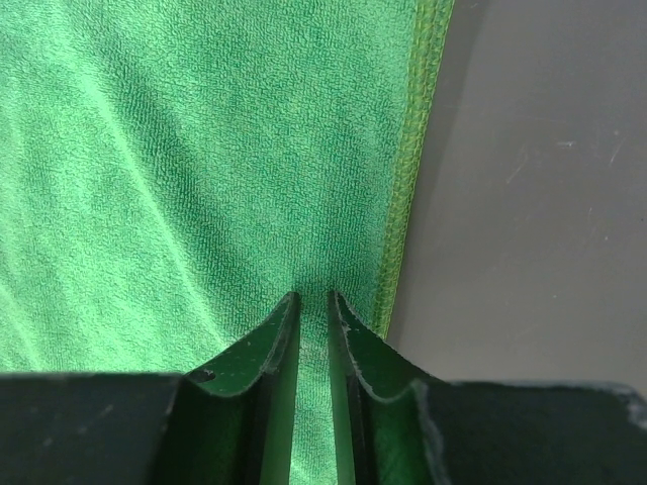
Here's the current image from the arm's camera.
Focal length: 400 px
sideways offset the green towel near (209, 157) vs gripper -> Left: 3.7 cm.
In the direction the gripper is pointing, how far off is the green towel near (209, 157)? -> 3.5 cm.
